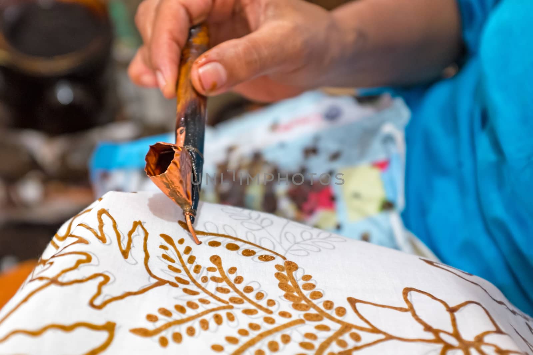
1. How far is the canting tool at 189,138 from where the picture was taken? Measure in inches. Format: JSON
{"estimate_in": 12.1}
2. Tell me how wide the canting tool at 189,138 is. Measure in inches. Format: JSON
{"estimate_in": 1.1}
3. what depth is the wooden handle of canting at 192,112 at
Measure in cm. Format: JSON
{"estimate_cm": 32.1}
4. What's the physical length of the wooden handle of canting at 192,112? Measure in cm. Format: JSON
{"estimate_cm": 11.6}
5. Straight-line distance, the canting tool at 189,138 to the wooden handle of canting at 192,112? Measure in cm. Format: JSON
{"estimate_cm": 2.1}
